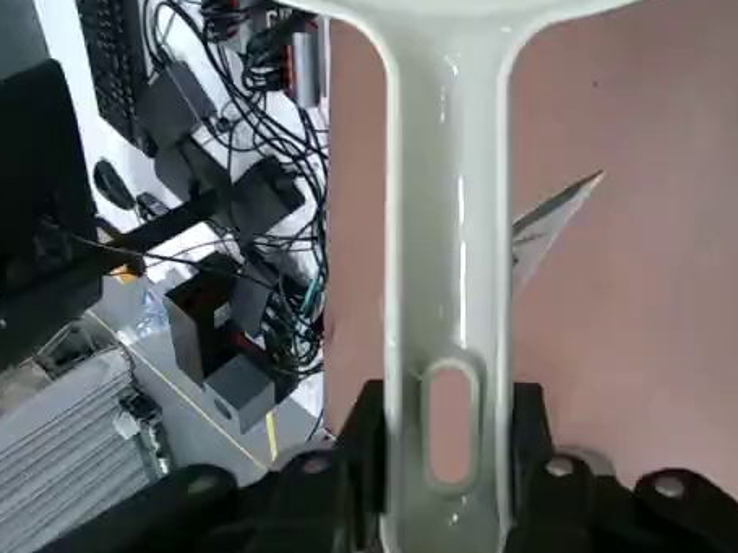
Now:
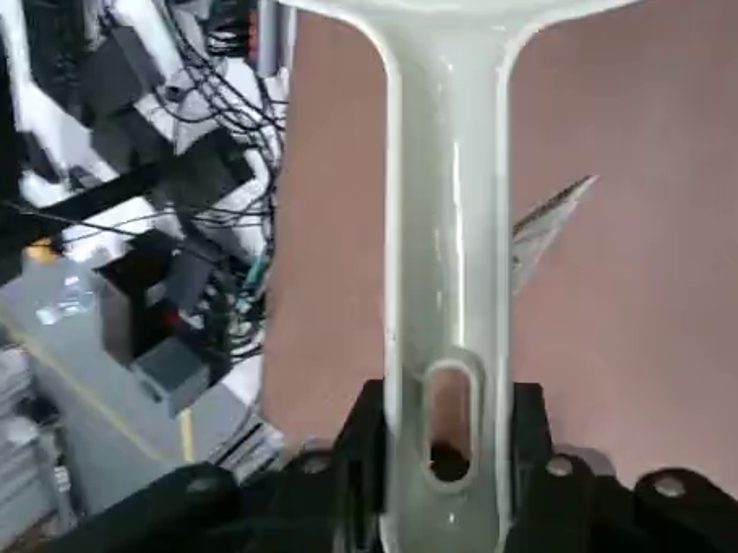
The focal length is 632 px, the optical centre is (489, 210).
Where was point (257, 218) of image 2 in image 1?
[308, 242]
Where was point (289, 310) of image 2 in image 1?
[345, 331]
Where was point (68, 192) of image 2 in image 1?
[140, 218]
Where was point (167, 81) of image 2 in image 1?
[218, 113]
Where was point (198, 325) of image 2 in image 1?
[262, 345]
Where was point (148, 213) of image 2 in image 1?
[211, 239]
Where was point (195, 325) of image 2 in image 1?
[259, 345]
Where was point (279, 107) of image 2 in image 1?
[322, 136]
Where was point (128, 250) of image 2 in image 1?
[195, 273]
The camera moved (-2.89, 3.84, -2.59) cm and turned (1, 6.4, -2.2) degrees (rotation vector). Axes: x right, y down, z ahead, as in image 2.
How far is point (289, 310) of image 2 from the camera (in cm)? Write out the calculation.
Same point in image 1: (345, 331)
Lens distortion: small
Without the rotation = (345, 331) rotated by (-1, -6.4, 2.2) degrees = (263, 339)
Disparity in y = 339 - 310 = 29 px
Pixels from centre = 339 - 210 = 129 px
Depth = (focal length * move down - pixels from centre * move ahead) / disparity = (632 * 3.84 - 129 * (-2.59)) / 29 = (2426.88 - (-334.11)) / 29 = 2760.99 / 29 = 95.2 cm
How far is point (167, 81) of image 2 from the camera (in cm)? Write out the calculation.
Same point in image 1: (218, 113)
Lens distortion: small
Without the rotation = (218, 113) rotated by (-1, -6.4, 2.2) degrees = (135, 107)
Disparity in x = 135 - 167 = -32 px
Pixels from centre = 135 - 489 = -354 px
Depth = (focal length * move right - pixels from centre * move ahead) / disparity = (632 * (-2.89) - (-354) * (-2.59)) / (-32) = (-1826.48 - 916.86) / (-32) = -2743.34 / (-32) = 85.7 cm
